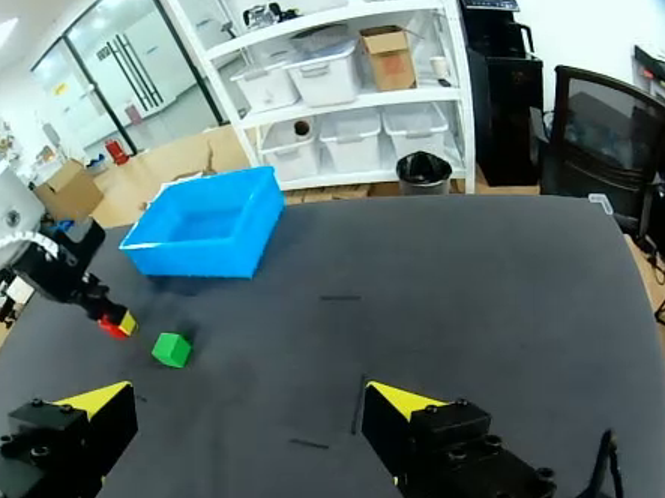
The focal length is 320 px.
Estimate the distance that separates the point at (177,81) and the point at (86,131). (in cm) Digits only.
182.8

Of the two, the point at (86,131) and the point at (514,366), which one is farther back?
point at (86,131)

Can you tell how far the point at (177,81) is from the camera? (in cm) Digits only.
294.6

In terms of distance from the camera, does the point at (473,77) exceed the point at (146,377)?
yes

